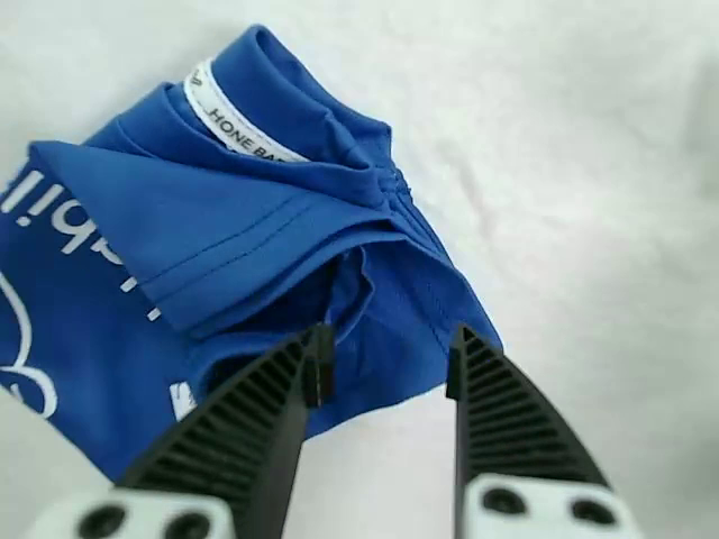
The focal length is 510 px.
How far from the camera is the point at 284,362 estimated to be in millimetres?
112

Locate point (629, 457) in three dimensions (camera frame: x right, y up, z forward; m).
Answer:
(0.118, -0.082, 0.222)

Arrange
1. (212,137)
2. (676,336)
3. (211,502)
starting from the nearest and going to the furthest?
(211,502) < (212,137) < (676,336)

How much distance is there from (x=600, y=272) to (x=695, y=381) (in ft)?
0.222

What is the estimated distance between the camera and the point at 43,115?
166 millimetres

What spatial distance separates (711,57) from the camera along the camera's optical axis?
0.156 metres

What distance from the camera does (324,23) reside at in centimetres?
15.4

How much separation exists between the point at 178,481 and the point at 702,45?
18.4 cm

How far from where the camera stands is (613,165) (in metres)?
0.170

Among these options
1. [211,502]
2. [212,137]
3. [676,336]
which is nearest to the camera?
[211,502]

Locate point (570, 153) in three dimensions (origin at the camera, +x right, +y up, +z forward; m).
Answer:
(0.070, 0.039, 0.169)

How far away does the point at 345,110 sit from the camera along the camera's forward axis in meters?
0.155

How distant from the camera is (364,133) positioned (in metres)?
0.159

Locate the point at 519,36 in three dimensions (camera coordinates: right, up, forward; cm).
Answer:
(4.8, 7.1, 15.4)

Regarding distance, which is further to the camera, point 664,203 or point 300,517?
point 300,517

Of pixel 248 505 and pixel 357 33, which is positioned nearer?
pixel 248 505

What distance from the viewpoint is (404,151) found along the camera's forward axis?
169 mm

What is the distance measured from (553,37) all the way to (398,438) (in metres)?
0.163

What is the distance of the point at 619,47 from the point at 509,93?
0.034 meters

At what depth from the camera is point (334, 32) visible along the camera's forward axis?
6.08 inches

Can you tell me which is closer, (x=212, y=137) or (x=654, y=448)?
(x=212, y=137)

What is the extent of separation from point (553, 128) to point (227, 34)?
0.107 m

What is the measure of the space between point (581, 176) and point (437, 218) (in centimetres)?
5.0
